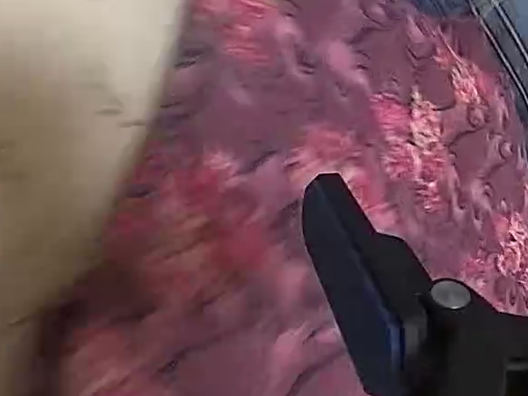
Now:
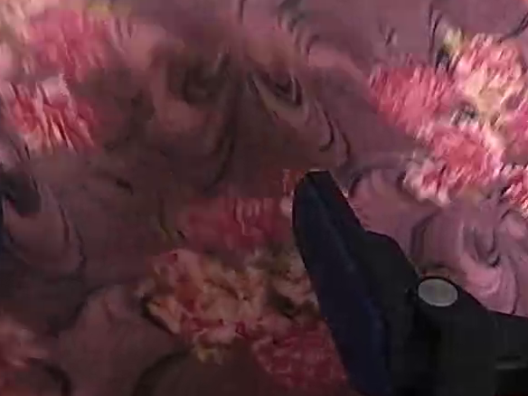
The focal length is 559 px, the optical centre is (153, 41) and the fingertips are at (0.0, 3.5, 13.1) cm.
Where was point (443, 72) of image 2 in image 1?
[406, 112]
